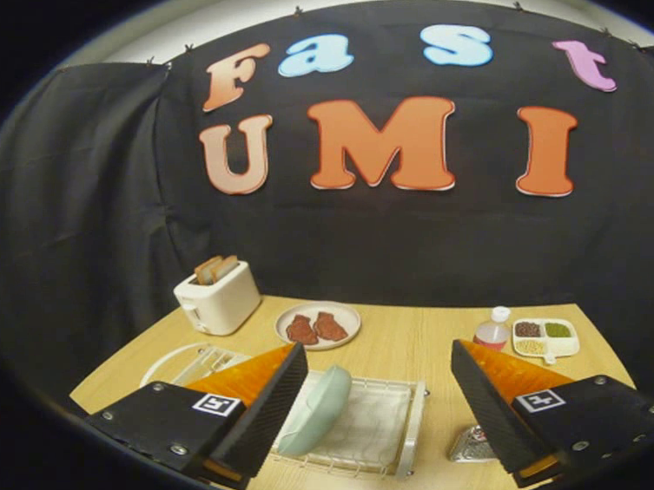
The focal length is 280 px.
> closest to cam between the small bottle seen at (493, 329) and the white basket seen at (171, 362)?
That's the small bottle.
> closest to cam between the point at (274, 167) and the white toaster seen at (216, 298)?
That's the white toaster seen at (216, 298).
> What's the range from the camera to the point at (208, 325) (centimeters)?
I'd say 59.6 centimeters.
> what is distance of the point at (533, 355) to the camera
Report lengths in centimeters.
Around 42.1 centimeters.
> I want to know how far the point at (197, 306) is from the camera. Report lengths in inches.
The point at (197, 306) sits about 22.6 inches away.
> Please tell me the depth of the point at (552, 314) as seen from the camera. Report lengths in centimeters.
Its depth is about 54.8 centimeters.
